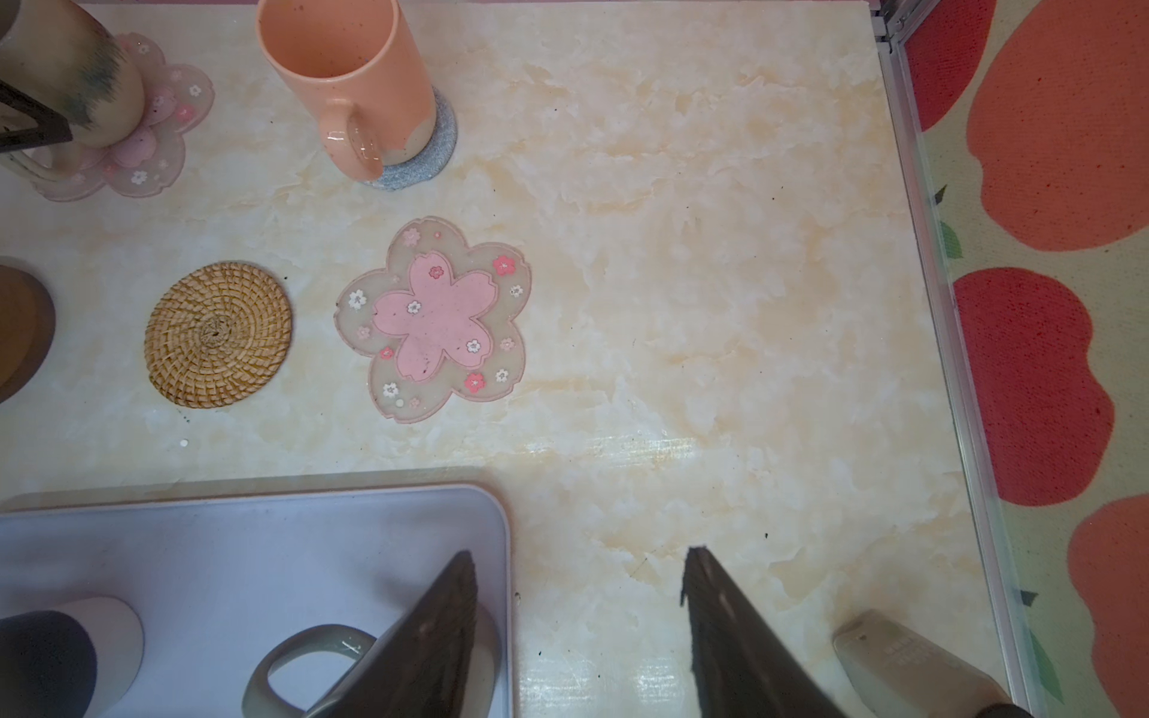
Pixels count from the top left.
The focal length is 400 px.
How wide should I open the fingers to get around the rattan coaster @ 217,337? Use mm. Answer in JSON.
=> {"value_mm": 110}
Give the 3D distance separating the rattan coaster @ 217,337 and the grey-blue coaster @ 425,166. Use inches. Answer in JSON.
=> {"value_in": 8.0}
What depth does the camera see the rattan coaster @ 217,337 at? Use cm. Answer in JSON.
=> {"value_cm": 30.9}
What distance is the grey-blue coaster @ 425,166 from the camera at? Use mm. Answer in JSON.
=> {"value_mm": 341}
